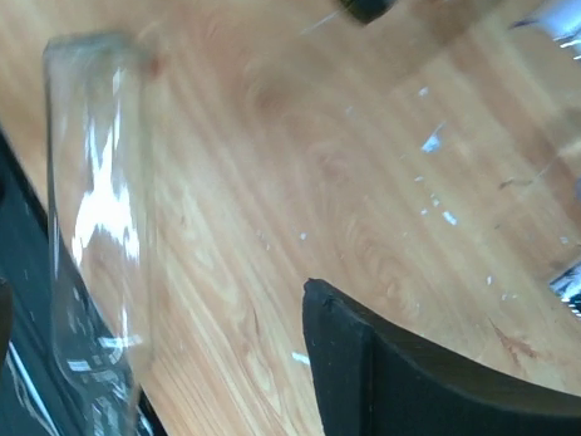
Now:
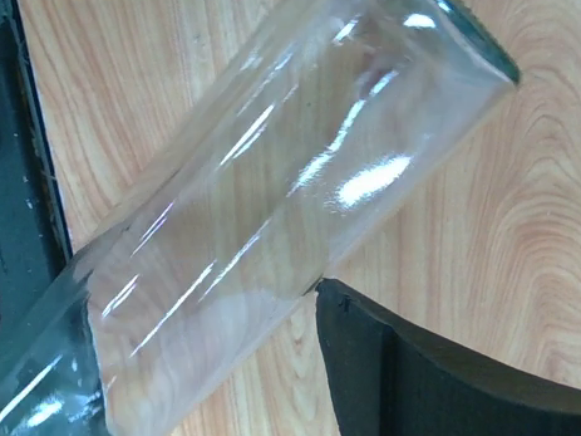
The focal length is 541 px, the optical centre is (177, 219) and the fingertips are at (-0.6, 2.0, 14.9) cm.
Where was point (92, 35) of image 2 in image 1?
[31, 117]
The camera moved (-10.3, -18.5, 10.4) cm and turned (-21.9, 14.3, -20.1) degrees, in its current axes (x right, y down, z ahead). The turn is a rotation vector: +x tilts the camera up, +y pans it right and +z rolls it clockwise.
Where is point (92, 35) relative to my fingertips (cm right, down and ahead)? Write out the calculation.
Match in image 1: (31, 117)
Lens distortion: small
With the camera's turn undone = (31, 117) rotated by (21.9, -14.3, 20.1) degrees = (-70, -242)
Shift in y = -242 - 35 = -277 px
Pixels from centre = -242 - 219 = -461 px
Depth = (focal length × move down - pixels from centre × move ahead) / shift = (541 × (-18.5) - (-461) × 10.4) / (-277) = (-10008.5 - (-4794.4)) / (-277) = -5214.1 / (-277) = 18.8 cm
Right of the camera = (x - centre x) × depth / focal length = (92 - 177) × 18.8 / 541 = -3.0 cm
Down from the camera = (y - centre y) × depth / focal length = (35 - 219) × 18.8 / 541 = -6.4 cm
From the fingertips = (right, down, depth) - fingertips = (-3.0, -6.4, 18.8) - (-0.6, 2.0, 14.9) = (-2.4, -8.4, 3.9) cm
Would closing now pinch that exact spot? no
